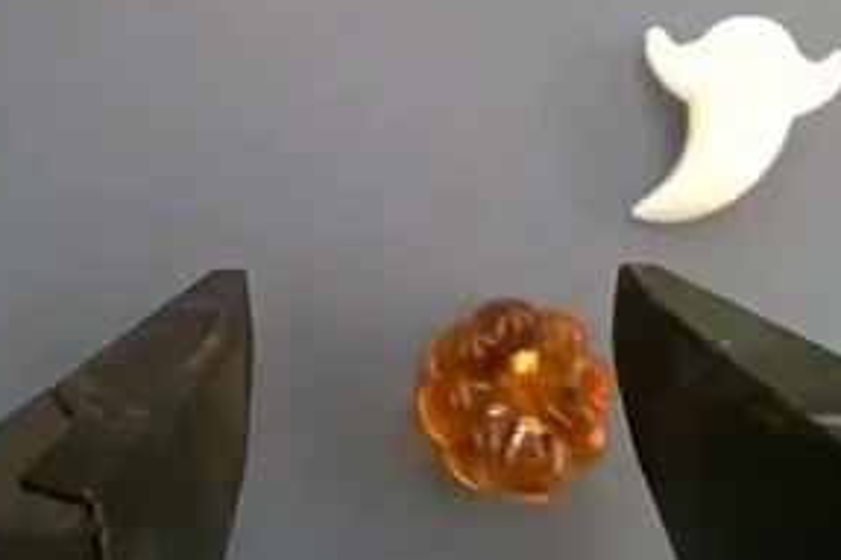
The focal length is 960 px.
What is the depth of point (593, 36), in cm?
13.7
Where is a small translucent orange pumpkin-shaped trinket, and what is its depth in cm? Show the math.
Pixel: (517, 388)
Edge pixels: (498, 491), (533, 306)
Apparent size = √((533 − 498)² + (491 − 306)²) = 188 px
Actual size ≈ 2.2 cm
Distance = focal length × actual size / apparent size = 960 × 2.2 / 188 = 11.2 cm
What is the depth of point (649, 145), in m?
0.134
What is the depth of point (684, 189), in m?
0.128
